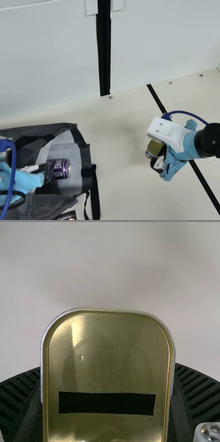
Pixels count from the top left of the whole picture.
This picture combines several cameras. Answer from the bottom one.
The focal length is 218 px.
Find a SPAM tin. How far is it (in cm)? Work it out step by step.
Location: (109, 355)
Edge pixels: (41, 397), (170, 397)
Apparent size = 170 - 41 = 129 px
Real size ≈ 5.5 cm
Distance = focal length × real size / apparent size = 218 × 5.5 / 129 = 9.3 cm
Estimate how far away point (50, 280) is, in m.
0.21
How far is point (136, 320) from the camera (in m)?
0.09
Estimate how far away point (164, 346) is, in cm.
9.3
